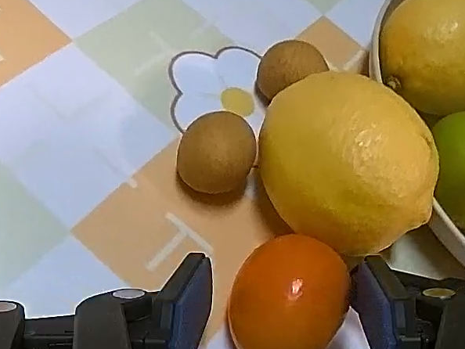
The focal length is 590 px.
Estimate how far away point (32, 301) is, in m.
0.15
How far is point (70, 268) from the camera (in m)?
0.17
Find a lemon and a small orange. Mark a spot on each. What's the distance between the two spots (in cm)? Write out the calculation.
Lemon: at (349, 160), depth ≈ 17.0 cm
Small orange: at (288, 294), depth ≈ 16.0 cm
Gap across the image ≈ 4.1 cm
Depth gap = 17.0 − 16.0 = 1.0 cm
Straight-line distance = √(gap across the image² + depth gap²) = √(4.1² + 1.0²) = 4.2 cm
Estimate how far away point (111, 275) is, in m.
0.17
